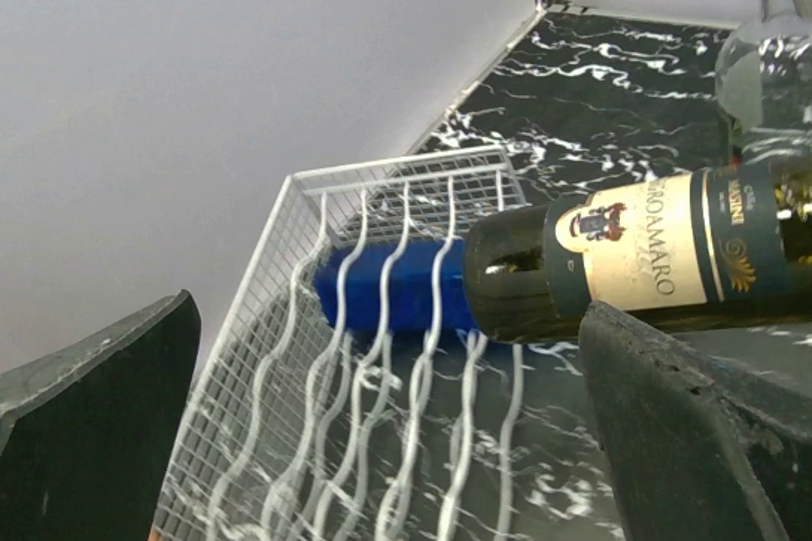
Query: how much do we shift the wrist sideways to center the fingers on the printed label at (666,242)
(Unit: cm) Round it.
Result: right by 12 centimeters
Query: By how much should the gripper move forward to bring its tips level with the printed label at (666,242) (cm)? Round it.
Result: 10 centimeters
